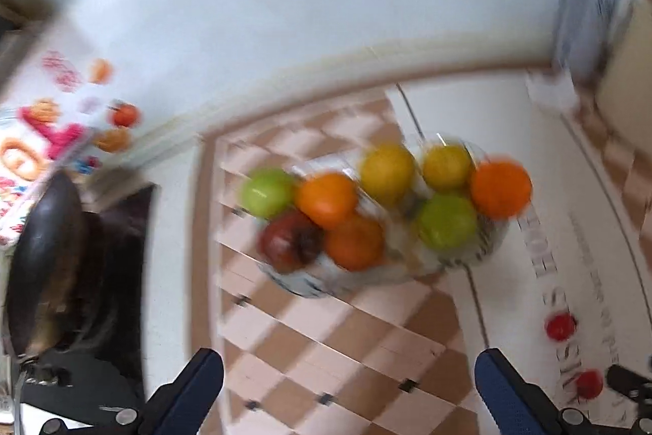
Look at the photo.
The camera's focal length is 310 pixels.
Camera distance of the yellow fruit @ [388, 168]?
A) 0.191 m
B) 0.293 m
B)
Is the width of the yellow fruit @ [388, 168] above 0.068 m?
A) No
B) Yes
A)
